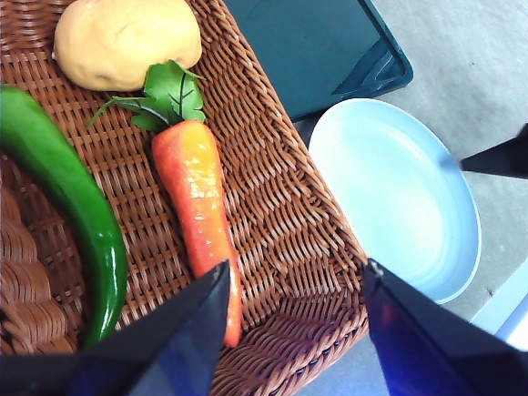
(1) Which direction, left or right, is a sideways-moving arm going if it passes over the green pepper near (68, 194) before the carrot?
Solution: Right.
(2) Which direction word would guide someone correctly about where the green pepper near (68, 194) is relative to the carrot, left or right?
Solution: Left.
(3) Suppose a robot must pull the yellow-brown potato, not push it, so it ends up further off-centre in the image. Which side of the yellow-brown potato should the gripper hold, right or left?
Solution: Left.
